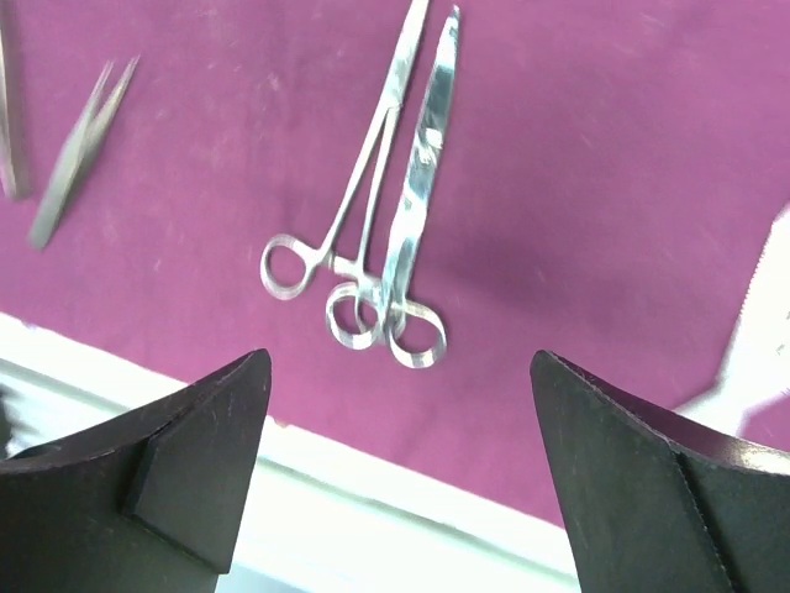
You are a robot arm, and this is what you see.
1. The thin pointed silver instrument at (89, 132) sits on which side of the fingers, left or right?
To grasp the thin pointed silver instrument at (89, 132), the jaws have to slide left.
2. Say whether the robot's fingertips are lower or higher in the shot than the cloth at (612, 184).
The robot's fingertips are lower in the shot.
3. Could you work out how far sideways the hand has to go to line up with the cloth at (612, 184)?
Lining my fingers up with the cloth at (612, 184) takes a sideways move of 7.3 cm to the right.
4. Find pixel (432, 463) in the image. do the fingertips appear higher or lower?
The fingertips are higher in the image.
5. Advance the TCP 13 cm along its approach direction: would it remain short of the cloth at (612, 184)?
No.
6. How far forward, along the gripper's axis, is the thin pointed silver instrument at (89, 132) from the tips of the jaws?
Ignoring sideways offset, the thin pointed silver instrument at (89, 132) is ahead of the fingertips along the approach axis by 11.9 cm.
